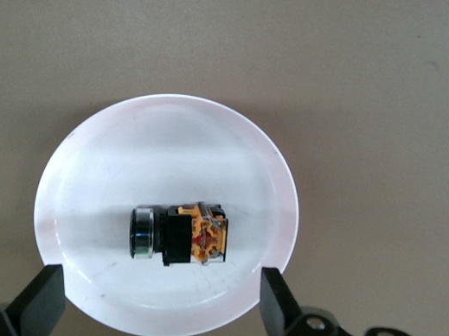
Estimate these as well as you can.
[INFO] the small white plate at (x=81, y=161) left-right offset relative to the gripper: Left 6 centimeters.
[INFO] measured fingertip distance to the orange switch at (x=180, y=233): 6 centimeters.
[INFO] forward distance from the fingertips along the tool axis to the small white plate at (x=81, y=161): 8 centimeters.
